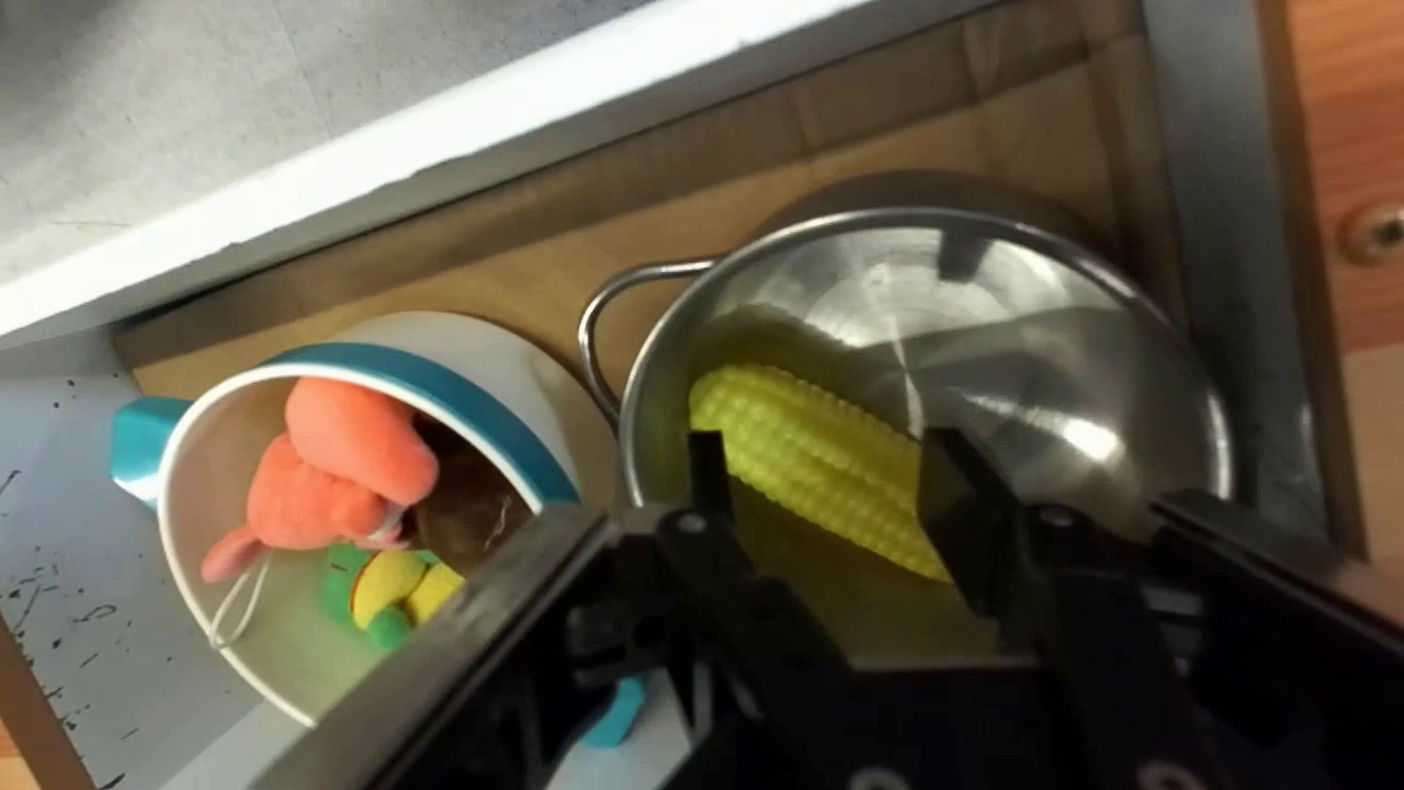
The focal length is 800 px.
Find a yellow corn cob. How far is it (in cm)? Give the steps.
Location: (812, 455)
Opposite edges: (803, 519), (862, 408)
Size in the image = sqrt((862 - 803)^2 + (519 - 408)^2) = 126 px
True size ≈ 3.1 cm
Depth = focal length * true size / size in the image = 800 * 3.1 / 126 = 19.7 cm
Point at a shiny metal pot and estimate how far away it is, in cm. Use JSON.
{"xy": [1053, 361], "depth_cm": 18.3}
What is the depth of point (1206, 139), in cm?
13.6
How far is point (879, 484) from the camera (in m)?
0.19
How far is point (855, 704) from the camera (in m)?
0.08
